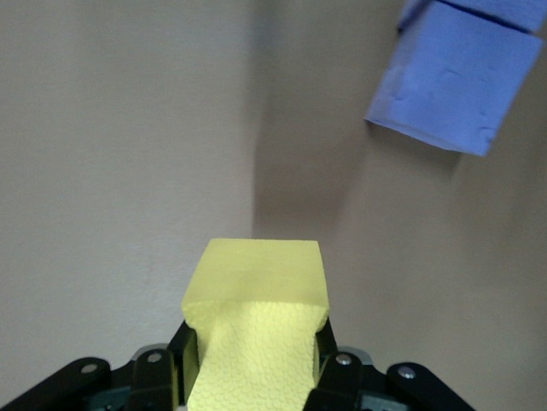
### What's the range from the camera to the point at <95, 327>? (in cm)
28 cm

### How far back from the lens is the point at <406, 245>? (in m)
0.27 m

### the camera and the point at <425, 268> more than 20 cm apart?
yes

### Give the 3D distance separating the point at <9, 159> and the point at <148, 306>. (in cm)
14 cm

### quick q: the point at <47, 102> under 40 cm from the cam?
yes

